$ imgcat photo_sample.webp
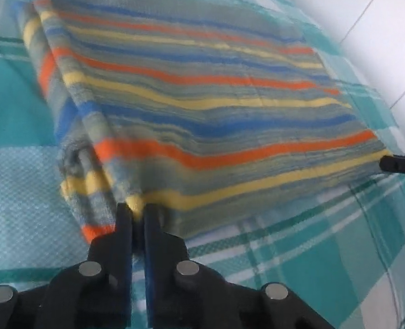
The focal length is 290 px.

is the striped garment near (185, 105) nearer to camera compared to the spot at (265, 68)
yes

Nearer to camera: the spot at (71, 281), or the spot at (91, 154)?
the spot at (71, 281)

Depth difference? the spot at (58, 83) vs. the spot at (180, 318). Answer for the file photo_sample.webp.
8.1 centimeters

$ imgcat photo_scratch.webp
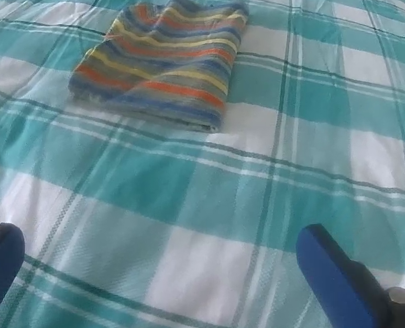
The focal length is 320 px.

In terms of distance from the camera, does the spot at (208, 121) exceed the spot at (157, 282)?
yes

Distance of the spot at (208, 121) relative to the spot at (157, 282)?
17.5 centimeters

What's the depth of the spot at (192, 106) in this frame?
34.5 centimeters

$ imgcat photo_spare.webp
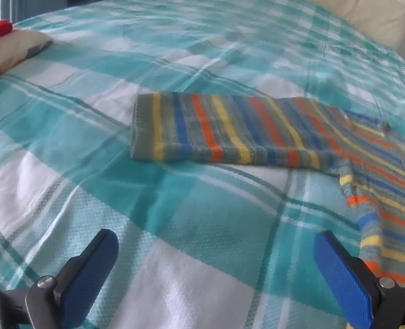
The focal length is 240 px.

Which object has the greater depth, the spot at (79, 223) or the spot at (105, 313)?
the spot at (79, 223)

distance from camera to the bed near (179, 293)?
13.1 centimeters

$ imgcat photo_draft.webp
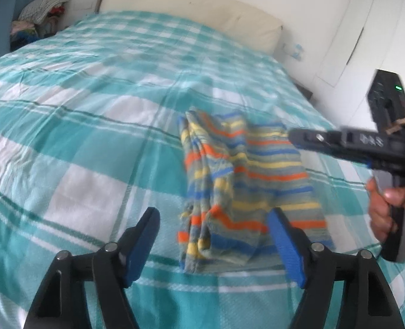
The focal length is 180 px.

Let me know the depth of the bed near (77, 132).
20.2 centimeters

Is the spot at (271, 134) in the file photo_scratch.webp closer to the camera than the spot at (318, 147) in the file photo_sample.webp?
no

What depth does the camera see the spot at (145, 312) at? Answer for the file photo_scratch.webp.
23.0 centimeters

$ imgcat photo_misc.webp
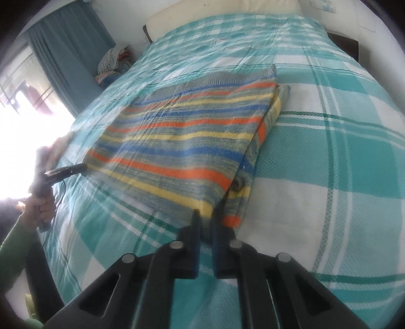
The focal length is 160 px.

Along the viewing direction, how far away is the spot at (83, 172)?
27.7 centimeters

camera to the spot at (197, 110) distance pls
23.2 centimeters

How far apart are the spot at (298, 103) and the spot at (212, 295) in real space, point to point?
23.6 centimeters

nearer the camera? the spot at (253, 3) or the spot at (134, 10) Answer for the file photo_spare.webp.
the spot at (134, 10)

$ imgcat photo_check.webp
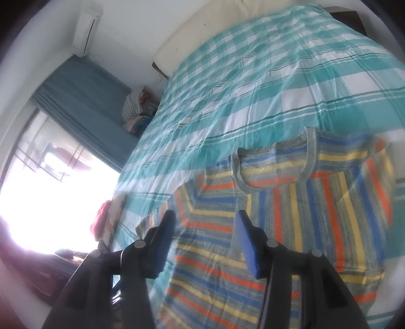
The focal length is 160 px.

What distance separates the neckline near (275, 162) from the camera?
24.5 centimeters

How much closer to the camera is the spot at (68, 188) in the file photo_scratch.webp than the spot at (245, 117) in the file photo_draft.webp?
6.9 centimeters

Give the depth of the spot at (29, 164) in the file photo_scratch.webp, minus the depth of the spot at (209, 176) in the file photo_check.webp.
-6.3 centimeters

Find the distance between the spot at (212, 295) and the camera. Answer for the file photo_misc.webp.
9.7 centimeters

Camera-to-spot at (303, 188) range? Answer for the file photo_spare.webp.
21.8 centimeters

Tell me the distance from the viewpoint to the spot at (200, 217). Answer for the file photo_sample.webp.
16.5 centimeters

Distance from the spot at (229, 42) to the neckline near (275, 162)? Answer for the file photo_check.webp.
116.3 centimeters

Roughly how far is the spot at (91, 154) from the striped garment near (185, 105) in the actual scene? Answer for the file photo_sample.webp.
9.4 centimeters

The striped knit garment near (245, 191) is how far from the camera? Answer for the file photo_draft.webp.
20.4 centimeters

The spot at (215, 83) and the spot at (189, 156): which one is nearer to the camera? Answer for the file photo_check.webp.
the spot at (189, 156)

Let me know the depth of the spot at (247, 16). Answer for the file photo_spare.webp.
97.2 centimeters

